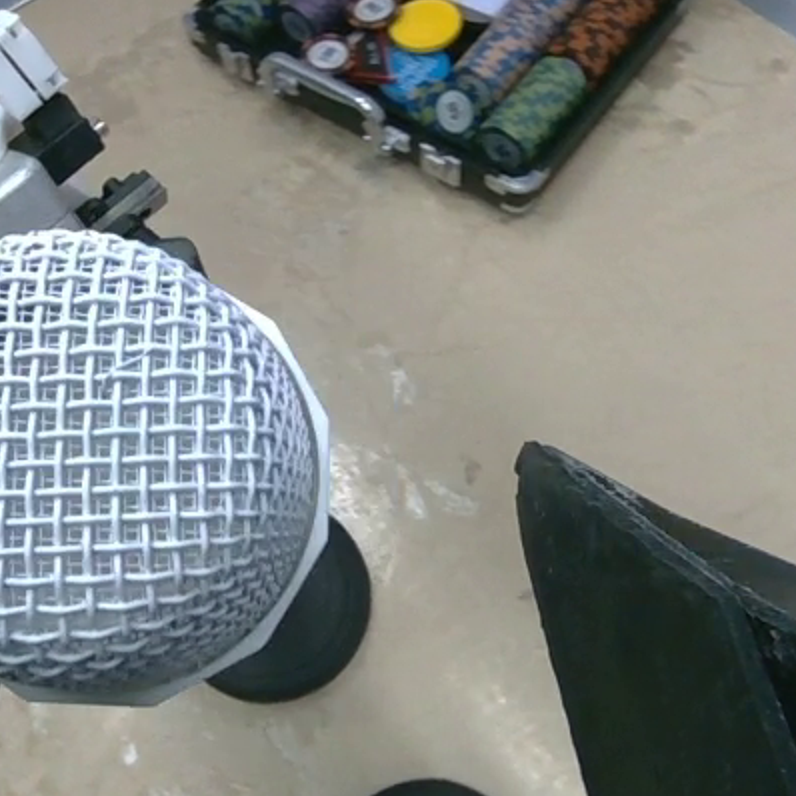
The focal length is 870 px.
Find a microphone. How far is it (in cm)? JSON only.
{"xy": [99, 539], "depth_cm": 7.9}
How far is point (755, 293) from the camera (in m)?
0.505
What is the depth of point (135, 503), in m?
0.080
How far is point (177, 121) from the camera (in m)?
0.655
